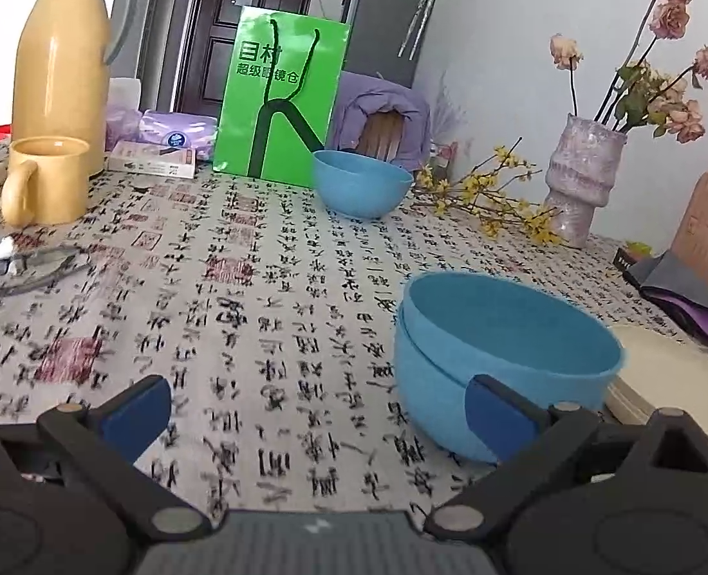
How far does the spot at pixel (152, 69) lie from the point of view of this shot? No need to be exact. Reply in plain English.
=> The camera sees the spot at pixel (152, 69) at a depth of 145 inches.
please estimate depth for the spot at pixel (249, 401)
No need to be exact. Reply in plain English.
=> The image puts the spot at pixel (249, 401) at a depth of 12 inches.
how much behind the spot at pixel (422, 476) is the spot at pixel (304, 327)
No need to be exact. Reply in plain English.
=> How much farther the spot at pixel (304, 327) is than the spot at pixel (422, 476) from the camera: 5 inches.
